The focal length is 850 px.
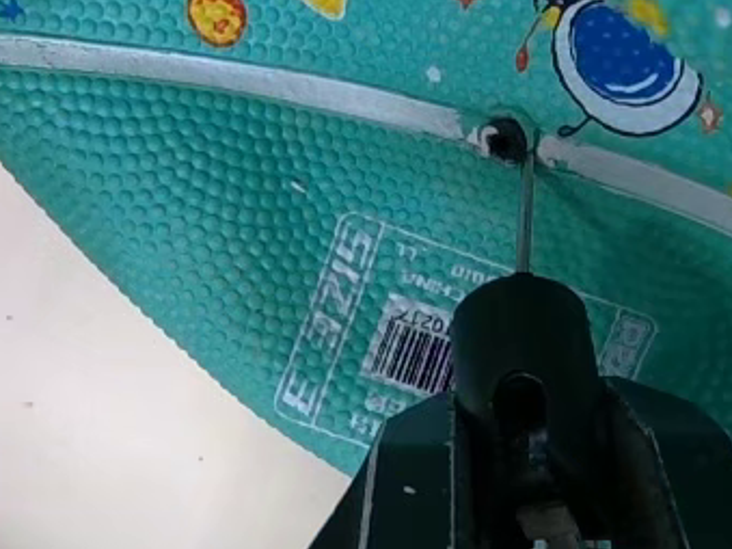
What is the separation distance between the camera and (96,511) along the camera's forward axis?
221 millimetres

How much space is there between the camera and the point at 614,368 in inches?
4.48

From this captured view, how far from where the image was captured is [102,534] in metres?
0.219

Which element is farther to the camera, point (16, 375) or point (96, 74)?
point (16, 375)

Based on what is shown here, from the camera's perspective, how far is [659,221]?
4.30 inches

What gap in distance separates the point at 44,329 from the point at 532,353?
0.179m

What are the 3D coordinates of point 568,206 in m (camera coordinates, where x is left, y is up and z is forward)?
(-0.028, 0.009, 0.116)

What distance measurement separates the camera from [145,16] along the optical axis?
0.122 m

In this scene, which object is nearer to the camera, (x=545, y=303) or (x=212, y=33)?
(x=545, y=303)

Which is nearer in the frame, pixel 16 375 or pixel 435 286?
pixel 435 286

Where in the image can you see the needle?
(523, 217)

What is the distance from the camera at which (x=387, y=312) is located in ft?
0.415

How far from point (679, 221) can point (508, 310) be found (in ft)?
0.097

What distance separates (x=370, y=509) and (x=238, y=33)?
2.94 inches

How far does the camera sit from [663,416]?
0.274ft

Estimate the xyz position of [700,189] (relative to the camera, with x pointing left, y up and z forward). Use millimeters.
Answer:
(-42, 11, 103)

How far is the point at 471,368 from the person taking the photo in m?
0.093

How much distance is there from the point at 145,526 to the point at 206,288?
4.34 inches
